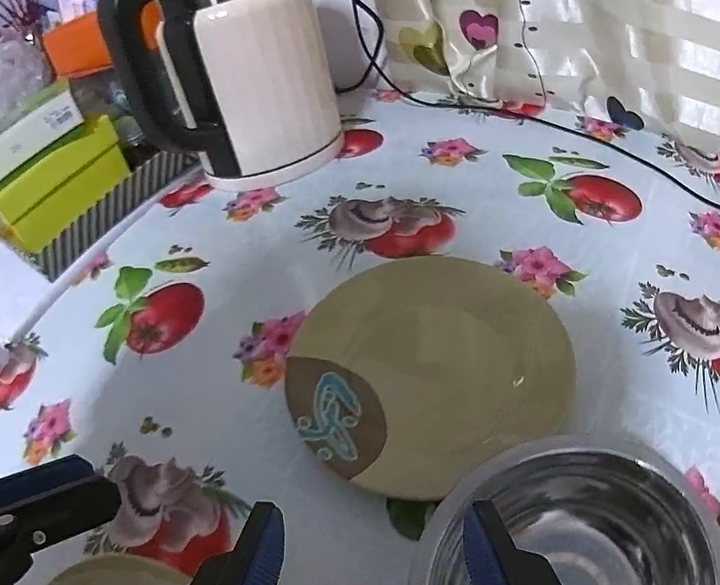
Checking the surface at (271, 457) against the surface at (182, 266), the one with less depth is the surface at (271, 457).
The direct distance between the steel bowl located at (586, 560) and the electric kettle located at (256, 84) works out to 16 in.
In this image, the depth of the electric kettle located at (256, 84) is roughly 14 in.
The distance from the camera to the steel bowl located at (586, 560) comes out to 6 in.
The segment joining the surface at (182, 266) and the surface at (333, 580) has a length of 11 in.
